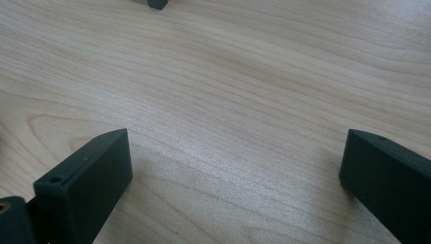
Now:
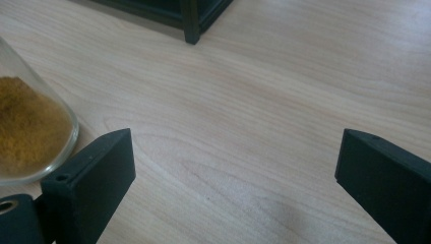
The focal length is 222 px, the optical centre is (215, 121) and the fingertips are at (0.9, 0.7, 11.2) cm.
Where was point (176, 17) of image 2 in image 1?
out of view
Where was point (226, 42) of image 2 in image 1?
[203, 4]
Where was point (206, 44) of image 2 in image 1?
[177, 8]
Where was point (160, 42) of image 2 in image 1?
[114, 7]
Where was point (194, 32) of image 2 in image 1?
out of view
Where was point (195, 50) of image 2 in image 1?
[162, 17]
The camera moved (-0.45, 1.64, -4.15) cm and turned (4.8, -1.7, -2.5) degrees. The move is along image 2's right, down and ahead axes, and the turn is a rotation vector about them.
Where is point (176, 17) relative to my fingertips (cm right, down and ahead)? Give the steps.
In image 1: out of view, so can't triangulate
Depth: about 13.5 cm
Right of the camera = (x - centre x) * depth / focal length = (176 - 215) * 13.5 / 222 = -2.4 cm
Down from the camera = (y - centre y) * depth / focal length = (17 - 121) * 13.5 / 222 = -6.3 cm
Offset = (right, down, depth) - fingertips = (-2.4, -6.3, 13.5) - (0.9, 0.7, 11.2) = (-3.3, -7.0, 2.3) cm
Between the fingers? no
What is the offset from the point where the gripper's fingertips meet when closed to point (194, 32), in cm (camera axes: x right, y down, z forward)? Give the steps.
In image 1: out of view, so can't triangulate
Depth: about 13.0 cm
Right of the camera = (x - centre x) * depth / focal length = (194 - 215) * 13.0 / 222 = -1.2 cm
Down from the camera = (y - centre y) * depth / focal length = (32 - 121) * 13.0 / 222 = -5.2 cm
Offset = (right, down, depth) - fingertips = (-1.2, -5.2, 13.0) - (0.9, 0.7, 11.2) = (-2.1, -5.9, 1.8) cm
Between the fingers? no
